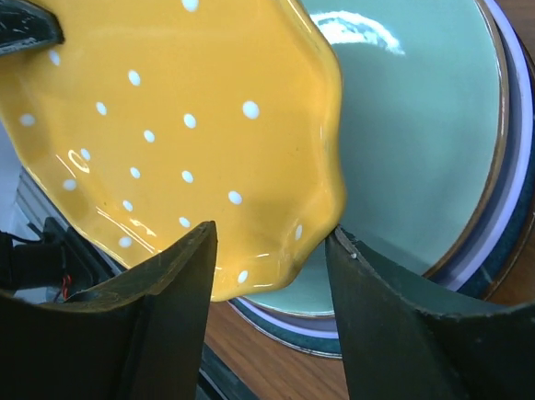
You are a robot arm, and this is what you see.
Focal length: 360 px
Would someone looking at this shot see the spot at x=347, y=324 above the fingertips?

no

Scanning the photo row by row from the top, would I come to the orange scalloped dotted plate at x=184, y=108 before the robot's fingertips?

yes

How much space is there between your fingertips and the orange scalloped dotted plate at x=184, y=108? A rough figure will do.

about 6 cm

